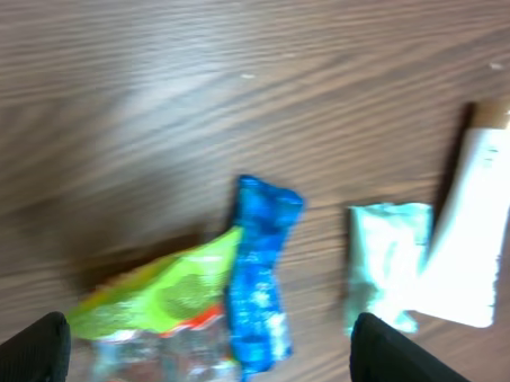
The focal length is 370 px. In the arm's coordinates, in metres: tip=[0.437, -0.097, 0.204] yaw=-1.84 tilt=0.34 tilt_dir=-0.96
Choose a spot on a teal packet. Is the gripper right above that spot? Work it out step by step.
Teal packet: pixel (390, 232)
Spot straight below the gripper: (146, 196)
Offset right in the image ≈ 0.204 m
Offset up in the image ≈ -0.032 m
Image right, in the arm's axes = (cos(yaw), sin(yaw)) = (cos(-1.84), sin(-1.84)) = (-0.266, -0.964)
Image up, in the arm's axes = (-sin(yaw), cos(yaw)) = (0.964, -0.266)
Move = offset right × image right + offset up × image up = 0.204 × (-0.266, -0.964) + (-0.032) × (0.964, -0.266) = (-0.085, -0.188) m
New position = tip + move = (0.437, -0.097) + (-0.085, -0.188) = (0.352, -0.285) m
Length of the move = √((-0.085)² + (-0.188)²) = 0.206 m
Lined up (within 0.02 m)? 0.206 ≥ 0.02, so no
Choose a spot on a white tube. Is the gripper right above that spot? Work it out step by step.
White tube: pixel (457, 281)
Spot straight below the gripper: (146, 196)
Offset right in the image ≈ 0.288 m
Offset up in the image ≈ -0.084 m
Image right, in the arm's axes = (cos(yaw), sin(yaw)) = (cos(-1.84), sin(-1.84)) = (-0.266, -0.964)
Image up, in the arm's axes = (-sin(yaw), cos(yaw)) = (0.964, -0.266)
Move = offset right × image right + offset up × image up = 0.288 × (-0.266, -0.964) + (-0.084) × (0.964, -0.266) = (-0.158, -0.255) m
New position = tip + move = (0.437, -0.097) + (-0.158, -0.255) = (0.279, -0.352) m
Length of the move = √((-0.158)² + (-0.255)²) = 0.300 m
Lined up (within 0.02 m)? 0.300 ≥ 0.02, so no
